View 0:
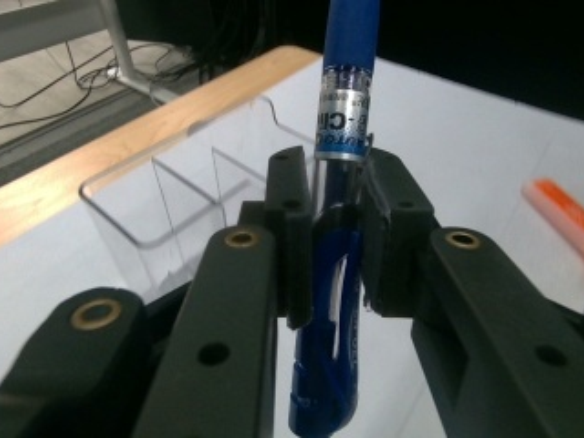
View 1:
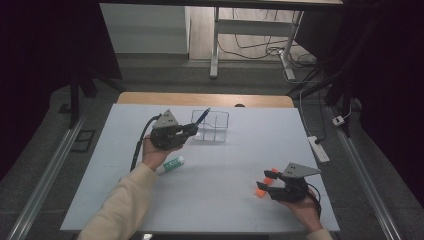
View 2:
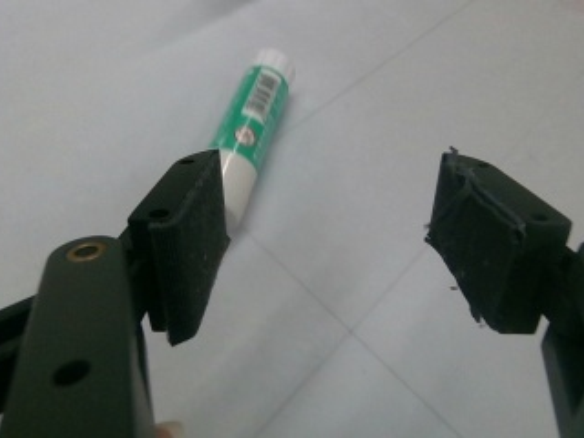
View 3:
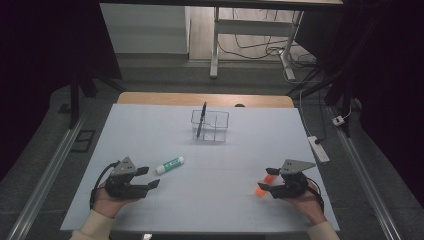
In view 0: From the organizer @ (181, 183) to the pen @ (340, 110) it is 134 millimeters.
